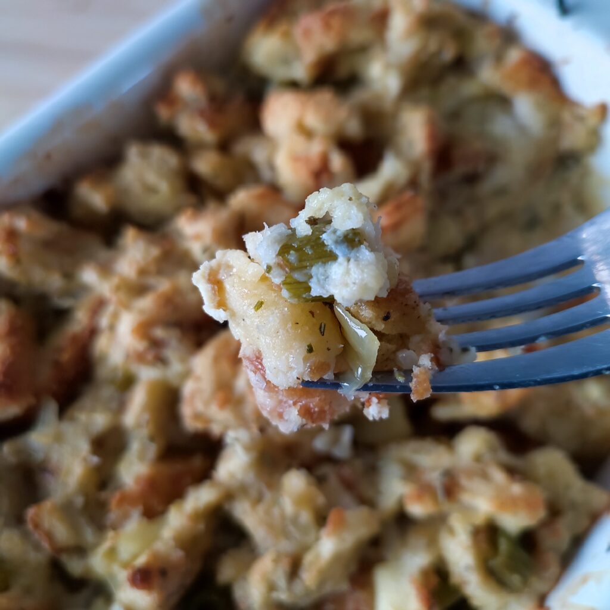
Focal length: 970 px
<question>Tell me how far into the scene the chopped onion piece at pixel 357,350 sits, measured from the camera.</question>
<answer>13.4 centimeters.</answer>
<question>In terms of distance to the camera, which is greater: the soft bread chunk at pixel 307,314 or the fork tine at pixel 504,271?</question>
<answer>My answer is the fork tine.</answer>
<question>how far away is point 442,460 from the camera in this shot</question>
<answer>It's roughly 17.6 centimeters from the lens.</answer>
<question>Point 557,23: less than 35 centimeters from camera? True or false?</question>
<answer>True</answer>
